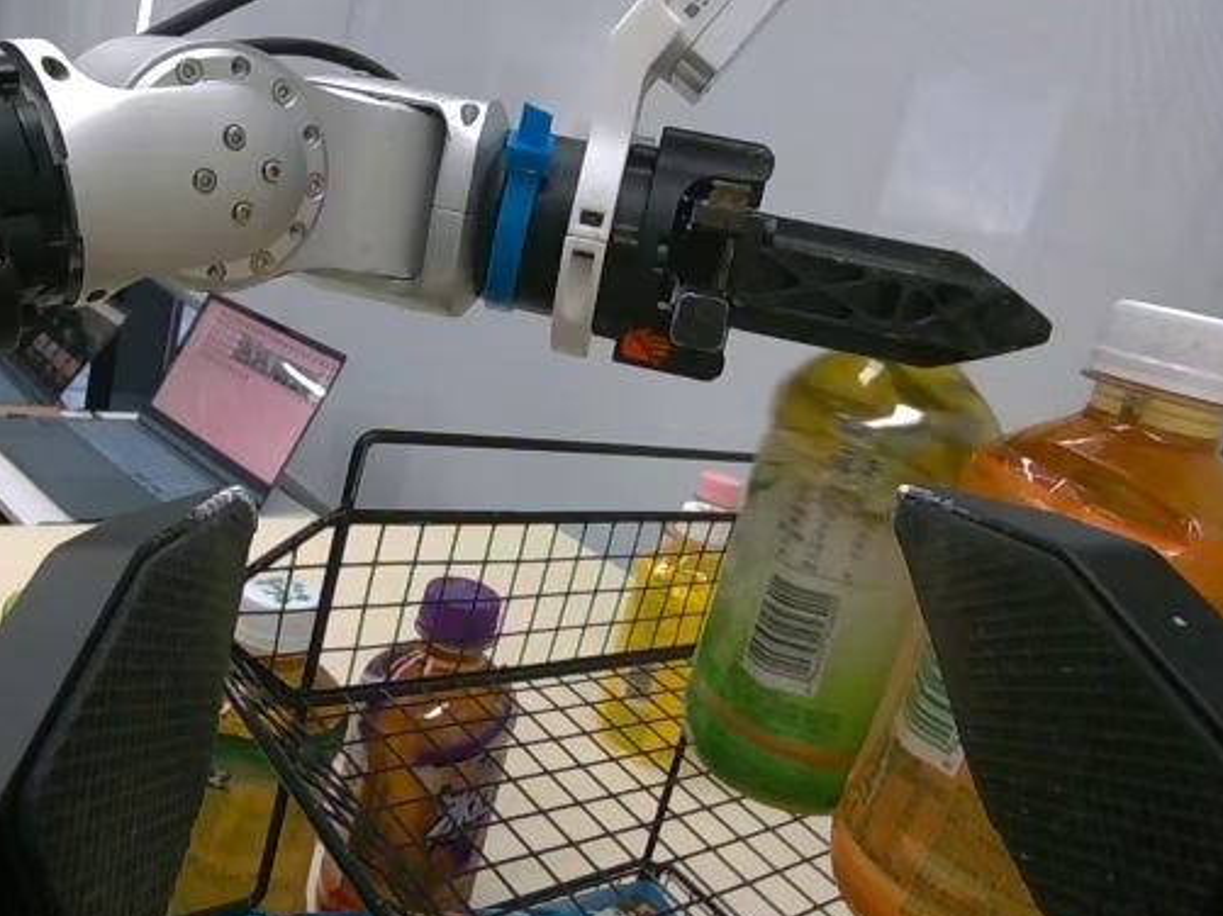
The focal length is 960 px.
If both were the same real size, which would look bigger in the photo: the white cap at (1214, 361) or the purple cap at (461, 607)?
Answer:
The white cap
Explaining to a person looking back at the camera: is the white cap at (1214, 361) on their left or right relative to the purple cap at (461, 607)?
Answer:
Left
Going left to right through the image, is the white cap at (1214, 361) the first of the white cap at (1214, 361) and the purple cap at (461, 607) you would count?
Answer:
No
